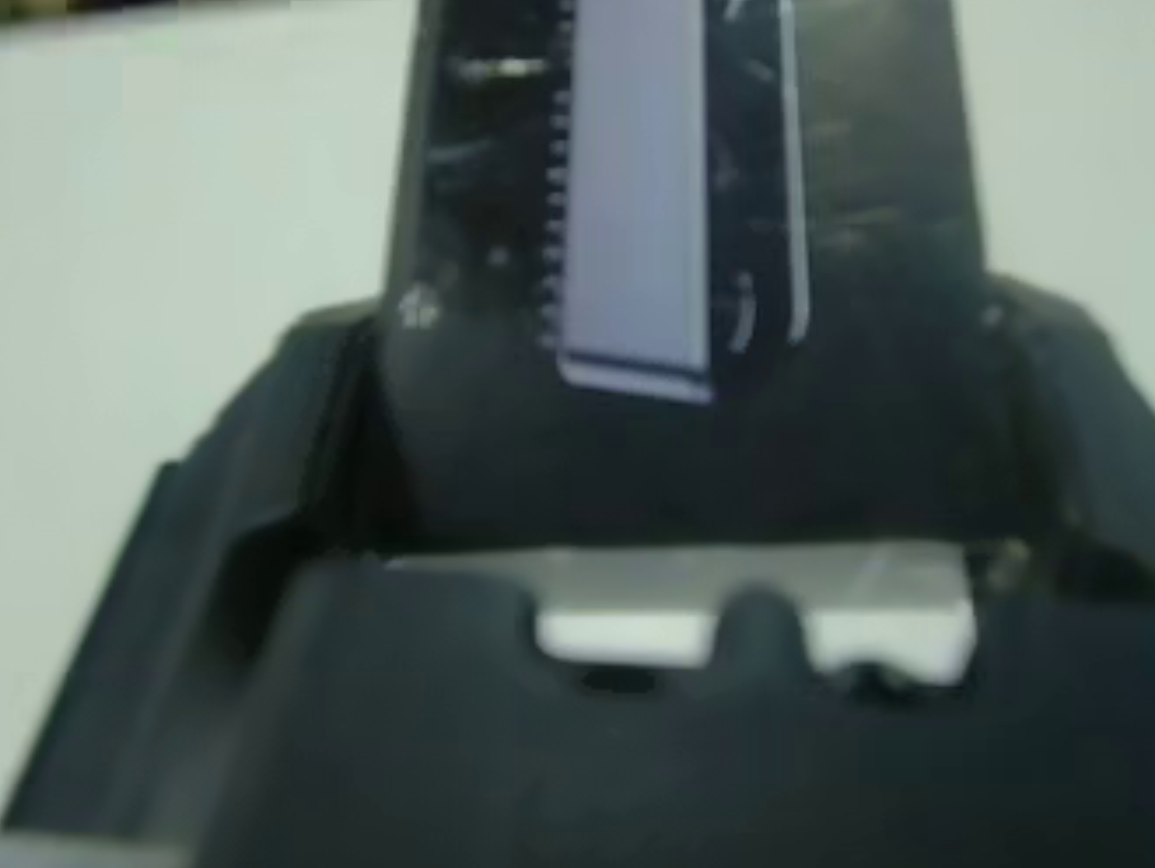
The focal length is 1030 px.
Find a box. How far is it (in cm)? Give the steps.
Location: (694, 302)
Endpoints: (410, 101), (959, 93)
Apparent size = √((959 - 410)² + (101 - 93)²) = 549 px
Real size ≈ 5.3 cm
Distance = focal length × real size / apparent size = 1030 × 5.3 / 549 = 9.9 cm
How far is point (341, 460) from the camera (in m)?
0.09
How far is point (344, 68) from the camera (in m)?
0.55
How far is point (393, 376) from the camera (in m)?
0.09
